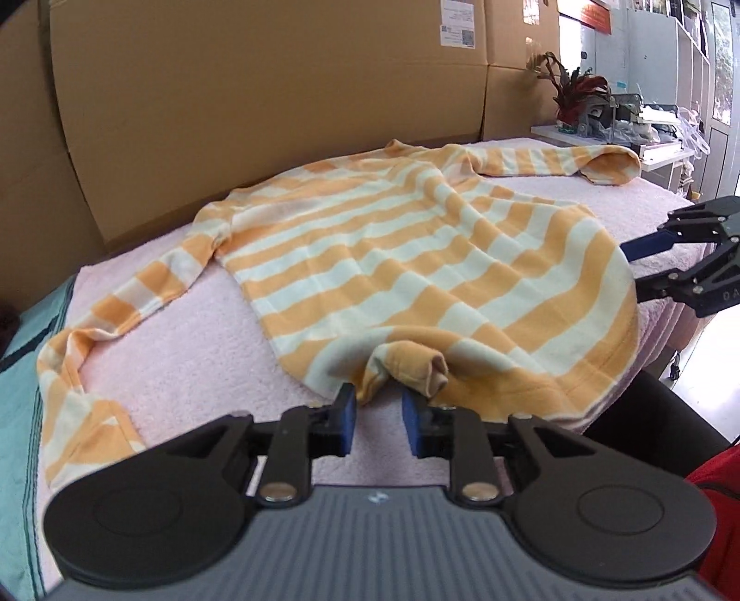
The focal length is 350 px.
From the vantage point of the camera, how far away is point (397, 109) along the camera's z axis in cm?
48.7

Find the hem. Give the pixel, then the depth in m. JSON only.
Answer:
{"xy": [411, 364], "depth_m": 0.139}

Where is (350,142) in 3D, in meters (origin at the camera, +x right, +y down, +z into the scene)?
(-0.048, -0.254, 0.486)

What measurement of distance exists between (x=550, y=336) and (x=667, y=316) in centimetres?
19.3

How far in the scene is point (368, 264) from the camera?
0.27m

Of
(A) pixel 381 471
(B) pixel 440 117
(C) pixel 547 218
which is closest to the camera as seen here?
(A) pixel 381 471

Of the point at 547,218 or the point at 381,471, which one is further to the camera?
the point at 547,218

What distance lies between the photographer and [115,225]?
35.8 centimetres

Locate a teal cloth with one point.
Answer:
(18, 416)

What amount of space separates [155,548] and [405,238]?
0.938ft

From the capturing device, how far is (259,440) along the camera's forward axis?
3.54 inches

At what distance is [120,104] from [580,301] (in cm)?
51.9

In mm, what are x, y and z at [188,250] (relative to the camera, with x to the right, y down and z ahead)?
(-185, -55, 291)

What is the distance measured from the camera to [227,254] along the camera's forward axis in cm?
31.2

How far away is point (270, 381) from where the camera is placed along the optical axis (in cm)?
19.4

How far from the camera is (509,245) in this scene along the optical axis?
256mm

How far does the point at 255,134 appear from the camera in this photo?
40.3cm

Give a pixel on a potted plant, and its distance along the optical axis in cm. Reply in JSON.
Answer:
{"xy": [577, 93], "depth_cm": 55.5}

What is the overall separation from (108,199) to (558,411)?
52.0 centimetres

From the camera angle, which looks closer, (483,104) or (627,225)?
(627,225)

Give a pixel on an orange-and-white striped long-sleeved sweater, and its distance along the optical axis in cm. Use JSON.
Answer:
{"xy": [407, 258], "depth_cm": 26.9}

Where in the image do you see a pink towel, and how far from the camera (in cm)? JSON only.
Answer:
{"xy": [194, 342], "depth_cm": 22.5}
